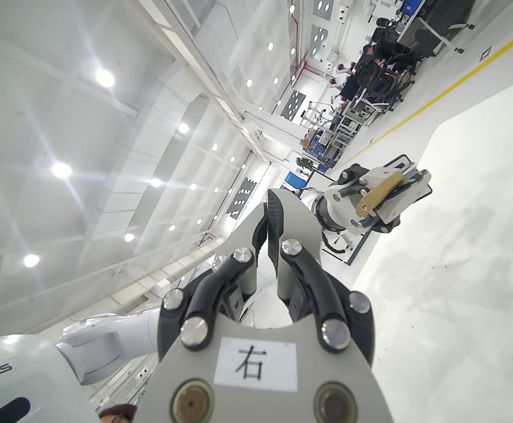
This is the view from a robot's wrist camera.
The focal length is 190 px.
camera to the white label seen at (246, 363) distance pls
about 5.0 centimeters
